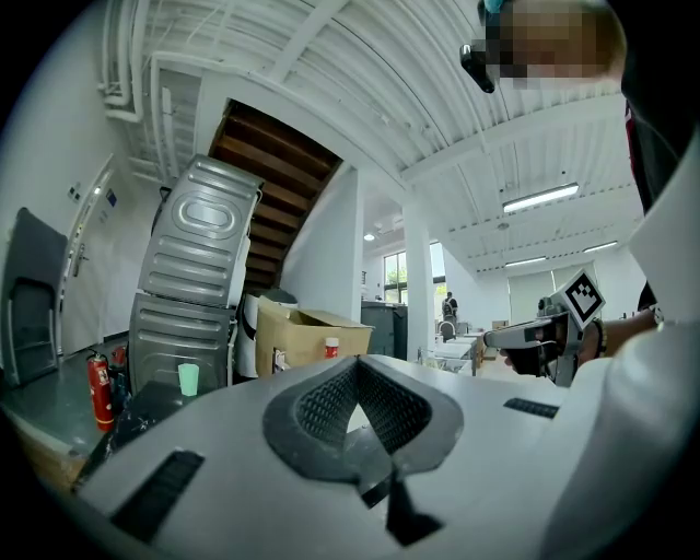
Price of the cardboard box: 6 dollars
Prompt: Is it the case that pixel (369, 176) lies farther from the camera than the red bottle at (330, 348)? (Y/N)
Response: Y

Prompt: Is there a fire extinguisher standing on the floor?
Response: Yes, there is.

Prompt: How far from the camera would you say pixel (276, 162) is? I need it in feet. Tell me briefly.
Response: Maybe 4.6 feet.

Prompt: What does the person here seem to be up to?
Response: Someone seems to be handling a gripper device with a black-and-white marker on it, perhaps to record a demonstration.

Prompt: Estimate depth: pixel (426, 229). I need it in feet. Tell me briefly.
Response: 6.5 feet from the camera.

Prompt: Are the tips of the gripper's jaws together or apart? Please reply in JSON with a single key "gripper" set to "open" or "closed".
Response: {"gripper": "closed"}

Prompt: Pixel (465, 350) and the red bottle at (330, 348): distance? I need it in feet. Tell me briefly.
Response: The distance is about 6.0 feet.

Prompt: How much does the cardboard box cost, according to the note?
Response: 6 dollars

